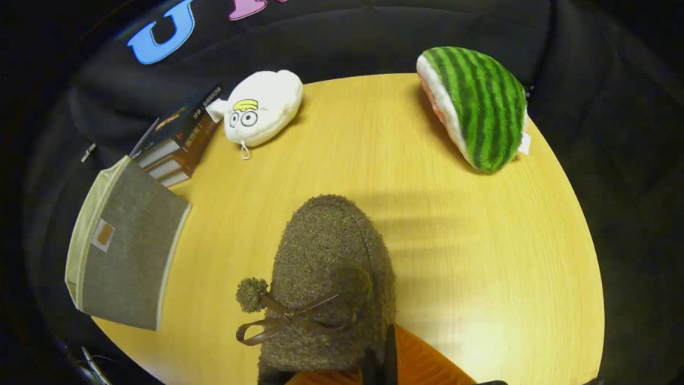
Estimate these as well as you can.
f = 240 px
Prompt: what is distance of the watermelon plush at [479, 106] to the camera
Use cm. Digits only.
Response: 23.8

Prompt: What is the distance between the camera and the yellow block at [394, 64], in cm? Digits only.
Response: Not in view

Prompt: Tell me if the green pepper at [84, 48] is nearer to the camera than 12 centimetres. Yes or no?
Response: Can't see any green pepper

